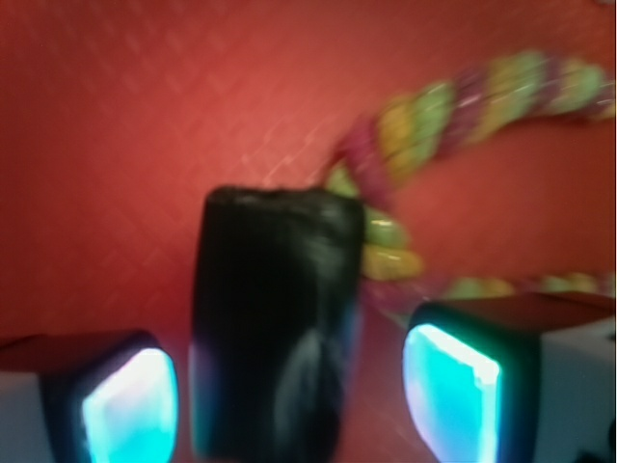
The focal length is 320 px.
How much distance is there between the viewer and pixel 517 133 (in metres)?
0.095

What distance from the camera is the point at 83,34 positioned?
0.274 ft

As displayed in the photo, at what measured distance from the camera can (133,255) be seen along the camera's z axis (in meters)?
0.088

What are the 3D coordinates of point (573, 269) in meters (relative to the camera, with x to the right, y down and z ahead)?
(0.094, 0.011, 0.099)

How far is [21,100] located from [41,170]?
0.85 inches

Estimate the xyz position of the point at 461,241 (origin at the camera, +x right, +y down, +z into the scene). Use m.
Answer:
(0.051, 0.002, 0.095)

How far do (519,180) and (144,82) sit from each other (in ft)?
0.381

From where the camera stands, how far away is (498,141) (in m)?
0.095

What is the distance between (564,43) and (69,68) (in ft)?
0.523

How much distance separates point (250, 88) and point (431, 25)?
5.9cm

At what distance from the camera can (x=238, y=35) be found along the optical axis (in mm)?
88

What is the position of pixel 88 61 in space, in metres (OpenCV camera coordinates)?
(-0.058, -0.049, 0.084)

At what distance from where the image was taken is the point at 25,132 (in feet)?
0.275

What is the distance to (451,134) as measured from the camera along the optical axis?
0.076 m

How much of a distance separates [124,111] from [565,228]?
0.464ft

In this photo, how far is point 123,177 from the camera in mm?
86

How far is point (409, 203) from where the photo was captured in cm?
9.3

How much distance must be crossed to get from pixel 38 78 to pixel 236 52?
5.8 centimetres
